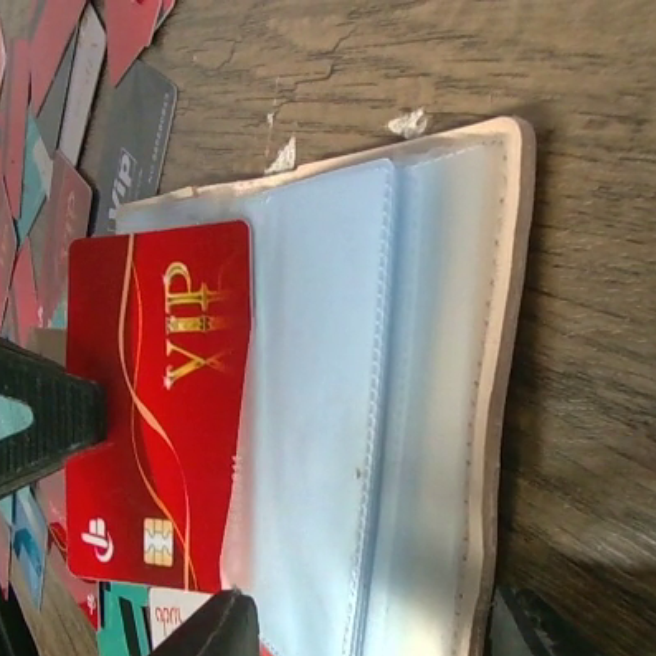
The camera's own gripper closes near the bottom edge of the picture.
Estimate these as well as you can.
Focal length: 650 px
Figure out the distance from the fingertips to the red VIP card @ (161, 298). Use centimetres.
9.1

Do you know how far the fingertips are from the black card @ (142, 106), in centimetres?
18.1

